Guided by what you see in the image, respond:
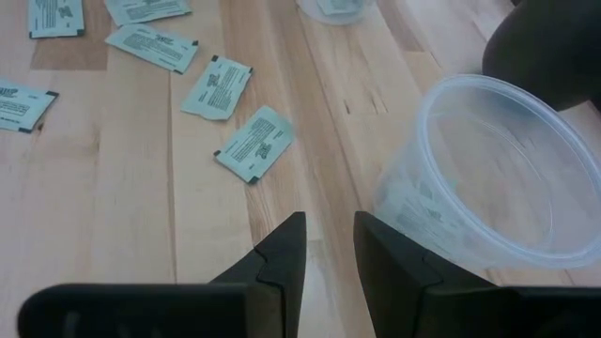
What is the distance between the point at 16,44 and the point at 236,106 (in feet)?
0.524

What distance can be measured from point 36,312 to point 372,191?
20.5 cm

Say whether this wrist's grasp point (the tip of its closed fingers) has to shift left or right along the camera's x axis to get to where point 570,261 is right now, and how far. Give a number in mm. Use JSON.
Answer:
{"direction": "right", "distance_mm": 100}

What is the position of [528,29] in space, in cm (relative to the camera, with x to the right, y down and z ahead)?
(19.1, -12.0, 25.6)

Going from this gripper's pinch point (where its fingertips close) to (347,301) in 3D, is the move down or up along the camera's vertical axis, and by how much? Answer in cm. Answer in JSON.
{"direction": "down", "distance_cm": 5.9}

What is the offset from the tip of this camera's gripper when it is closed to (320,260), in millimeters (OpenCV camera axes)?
(1, 37, 81)

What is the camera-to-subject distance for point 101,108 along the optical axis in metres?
0.207

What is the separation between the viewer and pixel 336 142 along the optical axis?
0.781 feet

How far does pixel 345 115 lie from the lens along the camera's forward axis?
0.830 ft

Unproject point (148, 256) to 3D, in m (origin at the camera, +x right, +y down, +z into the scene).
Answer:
(-0.086, 0.048, 0.170)

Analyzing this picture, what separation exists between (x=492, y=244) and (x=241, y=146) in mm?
157

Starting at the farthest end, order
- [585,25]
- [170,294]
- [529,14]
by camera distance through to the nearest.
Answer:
[529,14] > [585,25] > [170,294]

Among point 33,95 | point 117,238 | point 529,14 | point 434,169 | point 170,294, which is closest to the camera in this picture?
point 170,294

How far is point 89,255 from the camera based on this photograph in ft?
0.537

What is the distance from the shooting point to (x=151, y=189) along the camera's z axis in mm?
188

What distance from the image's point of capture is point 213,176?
0.661 ft

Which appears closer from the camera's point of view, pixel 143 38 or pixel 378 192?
pixel 378 192

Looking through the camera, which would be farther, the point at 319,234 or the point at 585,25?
the point at 585,25

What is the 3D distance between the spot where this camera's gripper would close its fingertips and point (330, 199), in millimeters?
104

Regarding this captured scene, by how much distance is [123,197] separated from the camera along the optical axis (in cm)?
18.2

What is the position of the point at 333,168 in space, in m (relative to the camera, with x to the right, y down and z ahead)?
(0.023, -0.002, 0.225)

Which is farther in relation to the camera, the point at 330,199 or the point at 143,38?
the point at 143,38

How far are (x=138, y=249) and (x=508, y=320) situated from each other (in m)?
0.179

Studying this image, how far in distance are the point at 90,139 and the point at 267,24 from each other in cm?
18.1

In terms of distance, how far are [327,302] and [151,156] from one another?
14.4 cm

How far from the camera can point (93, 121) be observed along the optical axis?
0.201 meters

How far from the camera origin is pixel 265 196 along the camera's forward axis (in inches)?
7.99
